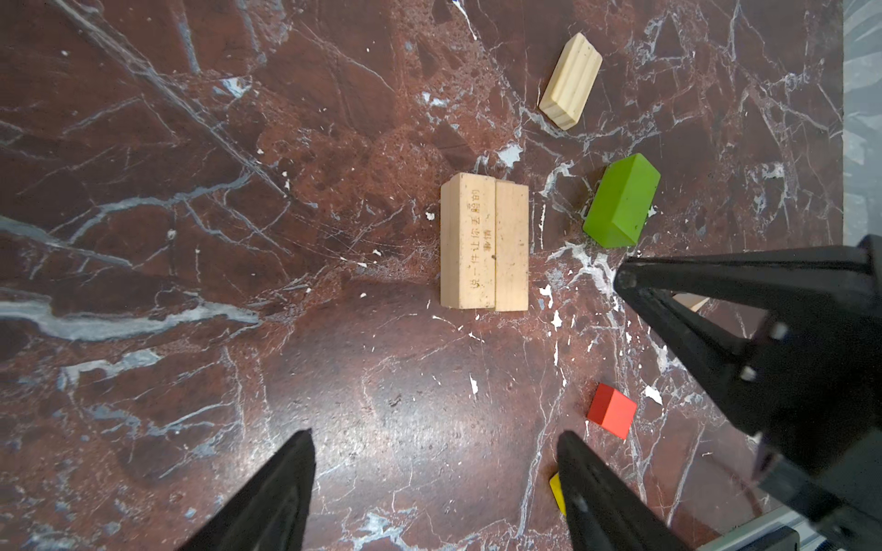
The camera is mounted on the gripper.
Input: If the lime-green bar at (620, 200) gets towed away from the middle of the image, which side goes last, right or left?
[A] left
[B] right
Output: A
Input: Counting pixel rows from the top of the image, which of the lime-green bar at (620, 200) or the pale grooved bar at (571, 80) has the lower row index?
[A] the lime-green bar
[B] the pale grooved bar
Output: B
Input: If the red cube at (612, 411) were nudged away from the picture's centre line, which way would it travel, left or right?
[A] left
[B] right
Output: B
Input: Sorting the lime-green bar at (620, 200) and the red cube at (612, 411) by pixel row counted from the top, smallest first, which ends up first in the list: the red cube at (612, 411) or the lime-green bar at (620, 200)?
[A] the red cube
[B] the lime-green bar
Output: B
